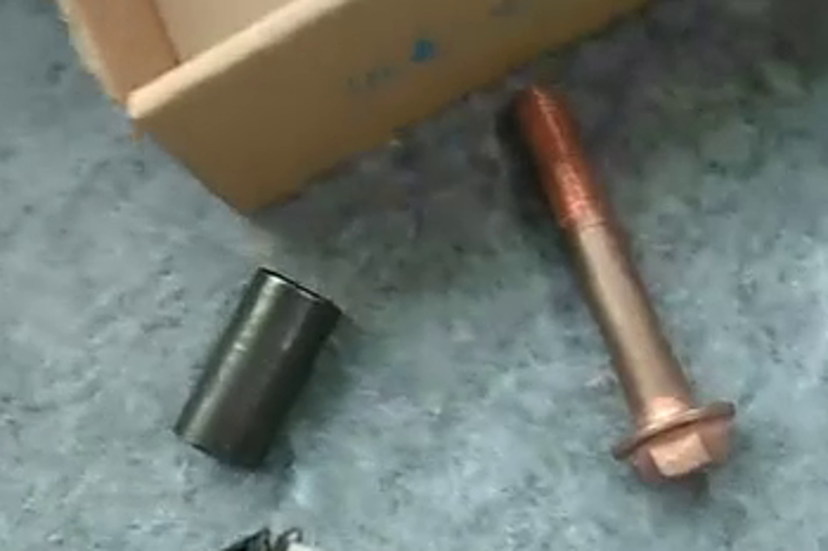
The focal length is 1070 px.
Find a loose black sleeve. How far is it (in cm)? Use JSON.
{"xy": [259, 367], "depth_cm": 19.0}
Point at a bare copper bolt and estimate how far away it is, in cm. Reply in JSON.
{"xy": [613, 292], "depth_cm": 18.0}
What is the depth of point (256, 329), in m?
0.190
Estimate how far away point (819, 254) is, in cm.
18.0
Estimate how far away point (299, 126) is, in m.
0.183
